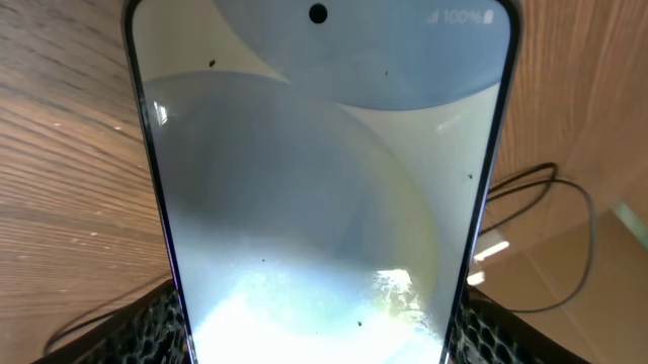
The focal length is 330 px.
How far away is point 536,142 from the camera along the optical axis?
289mm

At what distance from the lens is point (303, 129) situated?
6.9cm

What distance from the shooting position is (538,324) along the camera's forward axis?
77.3 cm

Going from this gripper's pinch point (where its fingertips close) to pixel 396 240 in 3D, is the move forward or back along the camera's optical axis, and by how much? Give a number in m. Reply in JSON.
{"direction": "back", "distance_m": 0.018}

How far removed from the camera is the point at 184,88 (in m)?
0.066

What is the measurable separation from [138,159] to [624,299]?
3.152ft

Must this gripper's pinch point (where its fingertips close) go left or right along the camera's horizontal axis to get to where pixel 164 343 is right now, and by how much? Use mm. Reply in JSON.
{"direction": "left", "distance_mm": 39}

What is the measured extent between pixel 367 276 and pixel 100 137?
12.3 centimetres

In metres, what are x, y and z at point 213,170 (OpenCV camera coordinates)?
(-0.024, -0.003, 0.072)

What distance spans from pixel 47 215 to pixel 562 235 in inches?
38.08

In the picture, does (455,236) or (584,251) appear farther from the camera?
(584,251)

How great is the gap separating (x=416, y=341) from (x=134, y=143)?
0.443 ft

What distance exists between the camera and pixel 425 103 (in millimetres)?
65

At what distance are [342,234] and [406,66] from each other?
0.128ft

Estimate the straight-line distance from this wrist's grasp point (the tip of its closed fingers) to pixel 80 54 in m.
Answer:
0.110

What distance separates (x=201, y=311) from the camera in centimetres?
8.6

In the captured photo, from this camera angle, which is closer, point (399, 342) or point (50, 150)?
point (399, 342)

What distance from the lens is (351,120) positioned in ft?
0.221

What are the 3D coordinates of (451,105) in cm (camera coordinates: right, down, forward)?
(2.5, -1.5, 6.5)

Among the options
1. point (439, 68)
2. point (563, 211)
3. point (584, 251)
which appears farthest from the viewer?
point (584, 251)

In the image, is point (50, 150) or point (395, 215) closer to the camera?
point (395, 215)

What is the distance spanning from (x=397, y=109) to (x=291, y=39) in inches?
0.97

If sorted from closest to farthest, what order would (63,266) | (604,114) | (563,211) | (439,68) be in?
(439,68) → (63,266) → (604,114) → (563,211)

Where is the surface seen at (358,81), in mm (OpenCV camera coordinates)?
(7, -20, 64)

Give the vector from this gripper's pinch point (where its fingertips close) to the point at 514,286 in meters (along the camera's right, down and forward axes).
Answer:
(0.478, 0.227, 0.724)

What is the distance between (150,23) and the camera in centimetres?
6.1

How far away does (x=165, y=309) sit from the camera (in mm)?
80
